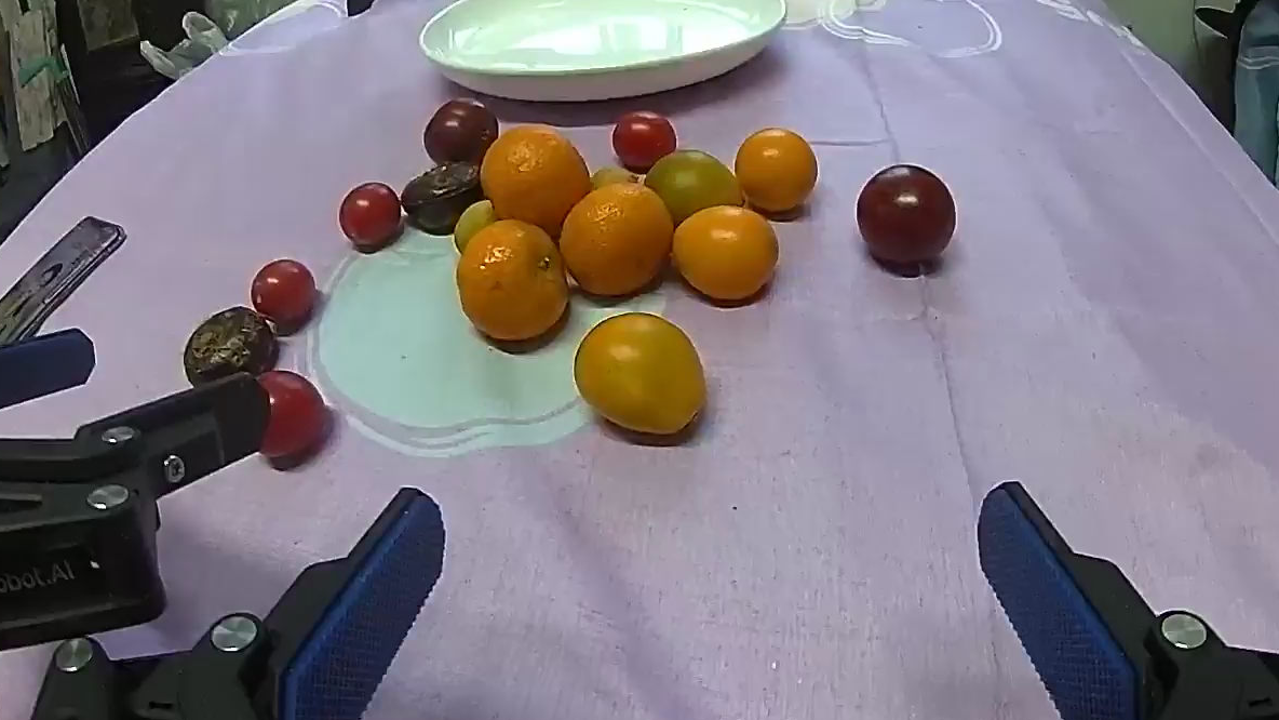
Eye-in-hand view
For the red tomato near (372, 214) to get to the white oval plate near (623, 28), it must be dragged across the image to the right.
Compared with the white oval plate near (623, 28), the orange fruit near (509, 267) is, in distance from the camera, closer.
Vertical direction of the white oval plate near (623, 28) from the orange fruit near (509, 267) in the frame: up
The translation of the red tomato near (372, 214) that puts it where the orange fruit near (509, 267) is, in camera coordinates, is 0.087 m right, 0.029 m down and 0.054 m back.
